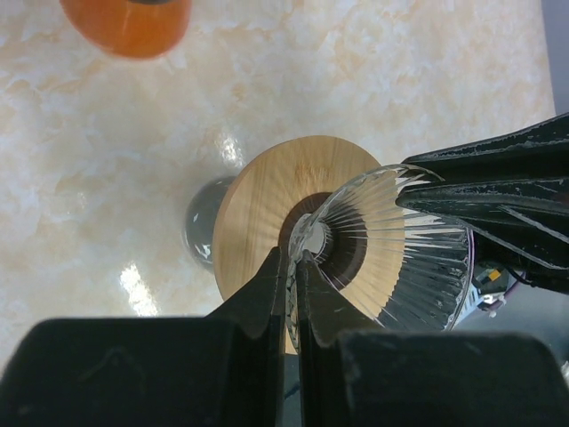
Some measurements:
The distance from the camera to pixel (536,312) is 22in.
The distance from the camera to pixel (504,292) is 20in.
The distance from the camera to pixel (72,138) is 10in.
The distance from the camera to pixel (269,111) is 13in.
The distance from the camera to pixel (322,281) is 4in.
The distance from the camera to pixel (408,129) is 16in.
